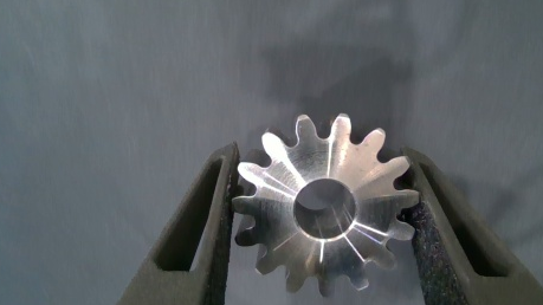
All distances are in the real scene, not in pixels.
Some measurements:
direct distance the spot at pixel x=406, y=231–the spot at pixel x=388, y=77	3.0 in.
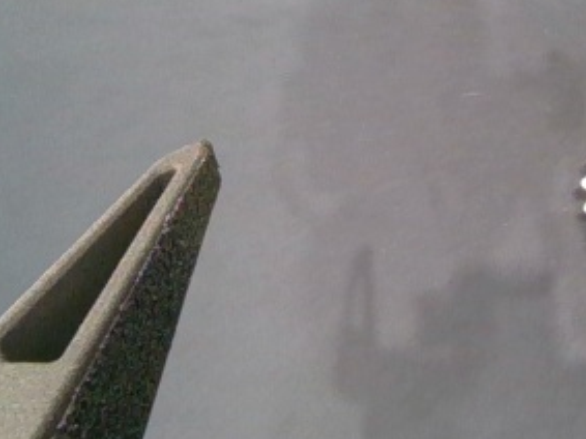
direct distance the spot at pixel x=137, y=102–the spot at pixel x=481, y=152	6.4 in.
